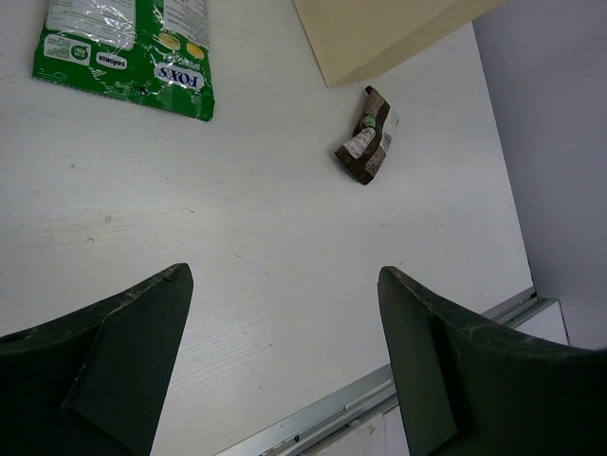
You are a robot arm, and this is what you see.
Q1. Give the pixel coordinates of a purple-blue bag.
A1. Not found.

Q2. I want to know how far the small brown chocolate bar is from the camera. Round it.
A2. Roughly 42 centimetres.

